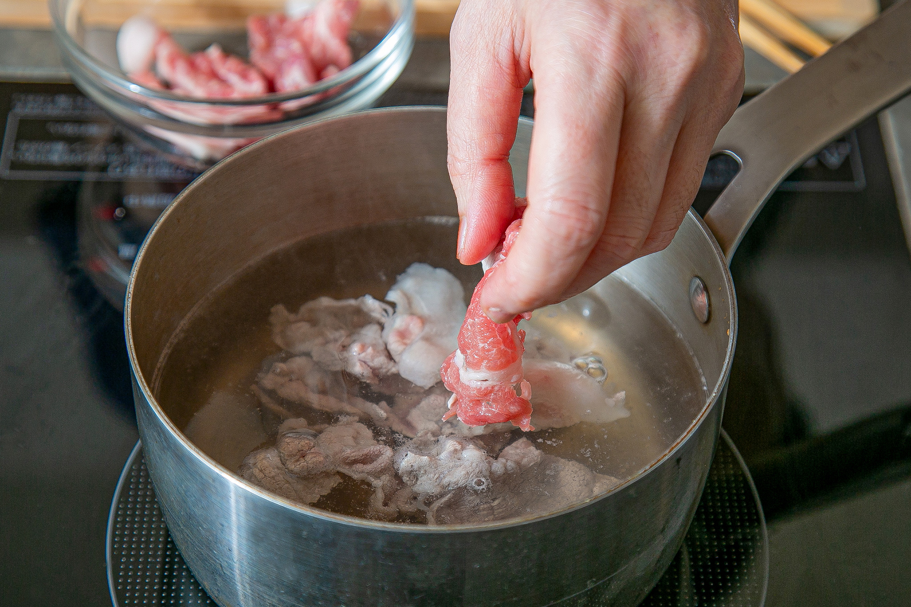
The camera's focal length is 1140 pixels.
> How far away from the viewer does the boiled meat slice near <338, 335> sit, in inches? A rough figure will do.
16 in or so.
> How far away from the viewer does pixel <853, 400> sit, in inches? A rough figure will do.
17 in or so.
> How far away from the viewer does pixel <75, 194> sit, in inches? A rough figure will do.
19 in or so.
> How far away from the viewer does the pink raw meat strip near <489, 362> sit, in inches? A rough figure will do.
14 in or so.
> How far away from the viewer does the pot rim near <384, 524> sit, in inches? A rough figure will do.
11 in or so.
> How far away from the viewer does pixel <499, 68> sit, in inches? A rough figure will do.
13 in or so.
